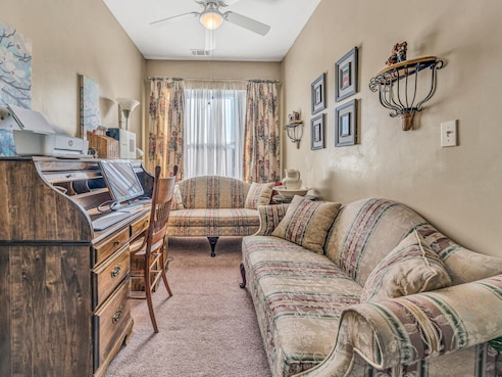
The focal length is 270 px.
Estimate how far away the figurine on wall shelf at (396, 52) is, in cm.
147.9
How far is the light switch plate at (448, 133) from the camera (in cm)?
127.7
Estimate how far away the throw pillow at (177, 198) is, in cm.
382.1
